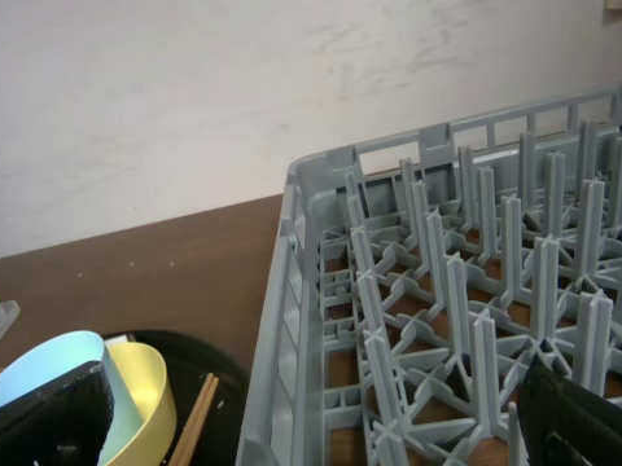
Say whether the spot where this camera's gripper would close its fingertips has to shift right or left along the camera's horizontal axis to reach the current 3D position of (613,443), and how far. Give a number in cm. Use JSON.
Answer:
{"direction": "right", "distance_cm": 4.9}

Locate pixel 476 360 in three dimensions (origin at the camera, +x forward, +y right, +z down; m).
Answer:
(0.221, 0.087, 0.067)

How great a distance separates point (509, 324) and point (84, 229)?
64.4cm

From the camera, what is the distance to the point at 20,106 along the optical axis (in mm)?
587

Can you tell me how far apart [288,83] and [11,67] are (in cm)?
37.7

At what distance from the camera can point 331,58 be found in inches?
21.66

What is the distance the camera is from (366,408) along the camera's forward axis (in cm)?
26.4

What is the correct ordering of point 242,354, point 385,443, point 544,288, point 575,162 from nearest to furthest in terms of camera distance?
point 385,443
point 544,288
point 242,354
point 575,162

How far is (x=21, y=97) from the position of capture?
581 mm

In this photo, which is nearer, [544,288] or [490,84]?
[544,288]

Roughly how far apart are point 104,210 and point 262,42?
0.362 meters

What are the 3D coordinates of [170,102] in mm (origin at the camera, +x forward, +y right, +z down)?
(581, -195, -181)

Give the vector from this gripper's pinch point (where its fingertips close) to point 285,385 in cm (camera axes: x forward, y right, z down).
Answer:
(12.1, -1.2, 4.4)

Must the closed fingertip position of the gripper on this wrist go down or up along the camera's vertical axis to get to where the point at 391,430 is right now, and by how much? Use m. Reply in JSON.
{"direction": "down", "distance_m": 0.078}

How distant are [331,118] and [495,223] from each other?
29.1 centimetres

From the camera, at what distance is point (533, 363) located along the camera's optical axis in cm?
27.5

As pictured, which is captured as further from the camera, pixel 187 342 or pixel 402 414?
pixel 187 342

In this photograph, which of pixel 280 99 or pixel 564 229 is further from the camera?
pixel 280 99

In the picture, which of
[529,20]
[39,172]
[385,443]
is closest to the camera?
[385,443]

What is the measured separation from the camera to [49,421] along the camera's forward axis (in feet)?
0.242

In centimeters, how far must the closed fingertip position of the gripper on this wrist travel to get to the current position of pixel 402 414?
17.4

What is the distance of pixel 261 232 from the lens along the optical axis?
55.2 cm

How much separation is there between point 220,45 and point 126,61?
13.0 centimetres

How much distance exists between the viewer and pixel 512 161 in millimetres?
433

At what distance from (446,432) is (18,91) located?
26.23 inches

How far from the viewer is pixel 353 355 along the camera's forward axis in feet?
1.047

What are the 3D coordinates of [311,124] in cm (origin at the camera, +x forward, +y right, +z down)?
(59.4, 0.1, -15.3)
